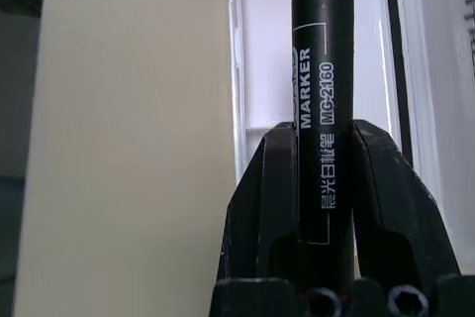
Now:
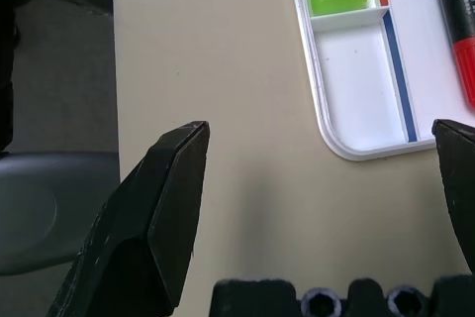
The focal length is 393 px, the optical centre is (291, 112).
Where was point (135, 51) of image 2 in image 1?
[64, 129]
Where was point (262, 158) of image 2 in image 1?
[186, 253]
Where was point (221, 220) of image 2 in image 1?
[136, 313]
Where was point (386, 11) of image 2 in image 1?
hidden
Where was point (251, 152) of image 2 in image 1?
[176, 245]
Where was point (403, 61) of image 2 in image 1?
hidden
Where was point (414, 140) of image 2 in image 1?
hidden
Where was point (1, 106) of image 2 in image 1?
out of view
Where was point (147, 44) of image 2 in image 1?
[80, 123]
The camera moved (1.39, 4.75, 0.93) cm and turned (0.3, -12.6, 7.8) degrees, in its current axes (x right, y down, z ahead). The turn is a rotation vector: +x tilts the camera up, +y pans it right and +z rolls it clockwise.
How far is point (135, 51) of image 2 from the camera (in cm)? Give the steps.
Same point in image 1: (64, 129)
Lens distortion: small
Corrected for the turn = (64, 129) rotated by (-0.3, 12.6, -7.8) degrees = (171, 152)
Disparity in y = 152 - 51 = 101 px
Pixels from centre = 152 - 112 = 40 px
Depth = (focal length × move down - pixels from centre × move ahead) / disparity = (393 × 4.75 - 40 × 0.93) / 101 = (1866.75 - 37.2) / 101 = 1829.55 / 101 = 18.1 cm
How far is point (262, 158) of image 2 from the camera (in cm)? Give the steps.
Same point in image 1: (186, 253)
Lens distortion: small
Corrected for the turn = (186, 253) rotated by (-0.3, 12.6, -7.8) degrees = (294, 258)
Disparity in y = 258 - 158 = 100 px
Pixels from centre = 258 - 112 = 146 px
Depth = (focal length × move down - pixels from centre × move ahead) / disparity = (393 × 4.75 - 146 × 0.93) / 100 = (1866.75 - 135.78) / 100 = 1730.97 / 100 = 17.3 cm
